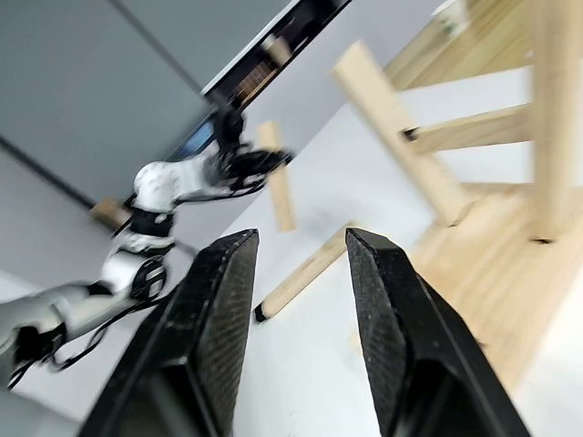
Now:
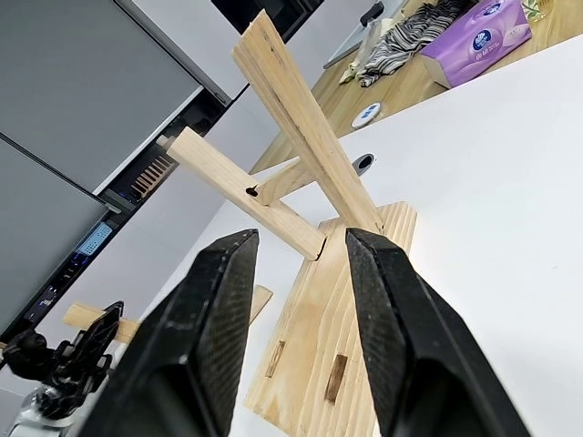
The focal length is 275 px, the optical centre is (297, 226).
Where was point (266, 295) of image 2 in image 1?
hidden
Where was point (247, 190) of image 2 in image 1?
[404, 132]
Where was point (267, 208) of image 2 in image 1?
[417, 157]
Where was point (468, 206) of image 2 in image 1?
out of view
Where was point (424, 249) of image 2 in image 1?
out of view
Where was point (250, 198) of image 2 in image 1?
[402, 142]
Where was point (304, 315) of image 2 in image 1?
[430, 281]
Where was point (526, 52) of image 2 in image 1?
out of view
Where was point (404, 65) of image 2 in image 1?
out of view
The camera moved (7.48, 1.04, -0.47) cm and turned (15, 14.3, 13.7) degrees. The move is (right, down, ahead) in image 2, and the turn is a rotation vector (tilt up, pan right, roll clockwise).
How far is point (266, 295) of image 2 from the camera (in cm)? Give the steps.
Match in image 1: hidden, so can't triangulate
Depth by eye ~ 41.2 cm
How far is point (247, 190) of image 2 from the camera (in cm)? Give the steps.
Match in image 1: (404, 132)
Lens distortion: small
With the camera's turn undone = (404, 132) rotated by (-15, -14.3, -13.7) degrees = (313, 198)
Parallax in x = 313 - 247 = 66 px
Pixels from centre = 313 - 297 = 16 px
Depth = (focal length * move right - pixels from centre * move ahead) / parallax = (275 * 7.48 - 16 * (-0.47)) / 66 = (2057 - (-7.52)) / 66 = 2064.52 / 66 = 31.3 cm
